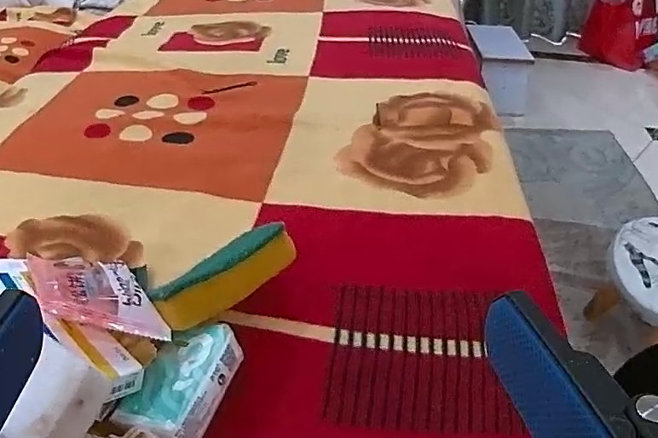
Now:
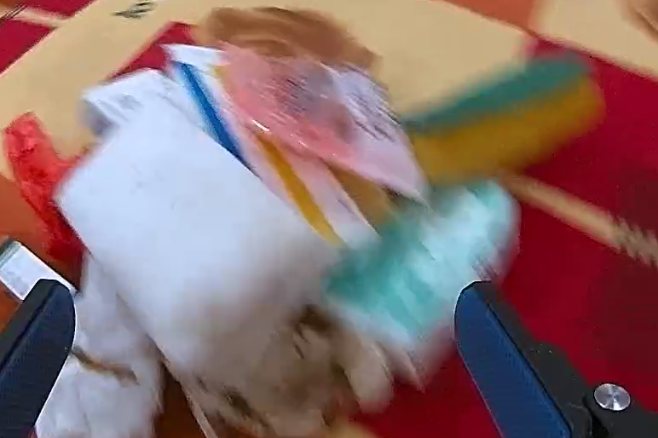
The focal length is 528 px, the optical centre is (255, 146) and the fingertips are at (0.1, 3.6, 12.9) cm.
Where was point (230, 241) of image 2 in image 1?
[52, 382]
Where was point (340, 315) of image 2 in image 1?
[128, 421]
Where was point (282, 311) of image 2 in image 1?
[88, 419]
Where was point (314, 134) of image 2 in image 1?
[91, 312]
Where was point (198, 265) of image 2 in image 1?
[35, 400]
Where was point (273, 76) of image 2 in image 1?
[61, 276]
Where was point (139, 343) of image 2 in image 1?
out of view
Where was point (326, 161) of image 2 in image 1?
[101, 327]
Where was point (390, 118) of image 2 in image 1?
[143, 294]
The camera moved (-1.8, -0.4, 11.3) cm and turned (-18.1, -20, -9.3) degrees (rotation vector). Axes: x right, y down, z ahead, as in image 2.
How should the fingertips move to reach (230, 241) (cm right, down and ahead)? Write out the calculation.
Match in image 1: (52, 382)
Lens distortion: too large to triangulate
Depth ~ 14.5 cm
Right of the camera = (x - centre x) * depth / focal length = (230 - 255) * 14.5 / 528 = -0.7 cm
Down from the camera = (y - centre y) * depth / focal length = (241 - 146) * 14.5 / 528 = 2.6 cm
From the fingertips = (right, down, depth) - fingertips = (-0.7, 2.6, 14.5) - (0.1, 3.6, 12.9) = (-0.8, -1.0, 1.6) cm
Between the fingers? no
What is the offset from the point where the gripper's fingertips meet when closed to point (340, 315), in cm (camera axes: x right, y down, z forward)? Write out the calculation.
Match in image 1: (128, 421)
Lens distortion: too large to triangulate
Depth ~ 17.8 cm
Right of the camera ~ 3.0 cm
Down from the camera ~ 6.0 cm
From the fingertips = (right, down, depth) - fingertips = (3.0, 6.0, 17.8) - (0.1, 3.6, 12.9) = (2.9, 2.4, 4.9) cm
Between the fingers? no
